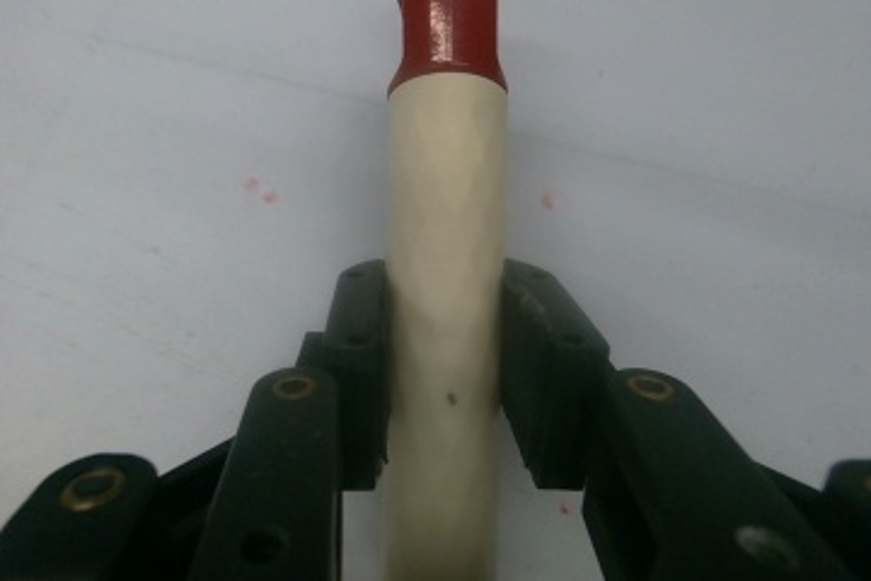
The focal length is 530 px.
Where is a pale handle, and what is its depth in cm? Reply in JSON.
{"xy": [446, 301], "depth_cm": 8.8}
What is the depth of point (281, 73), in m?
0.155
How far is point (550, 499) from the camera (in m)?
0.120
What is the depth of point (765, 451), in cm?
12.2
